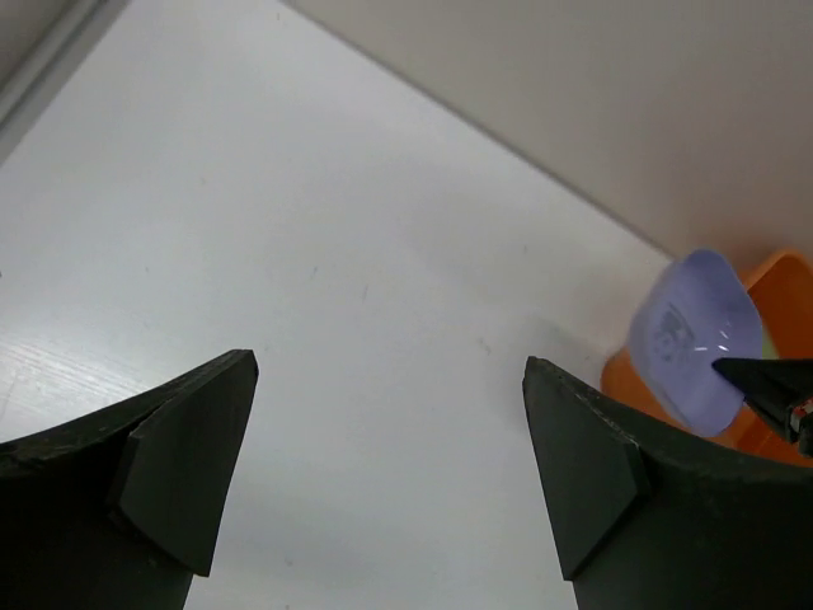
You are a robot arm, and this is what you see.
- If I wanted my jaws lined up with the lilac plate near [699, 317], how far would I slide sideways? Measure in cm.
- Right 27.6 cm
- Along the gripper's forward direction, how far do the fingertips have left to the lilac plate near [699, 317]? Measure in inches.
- 8.1 in
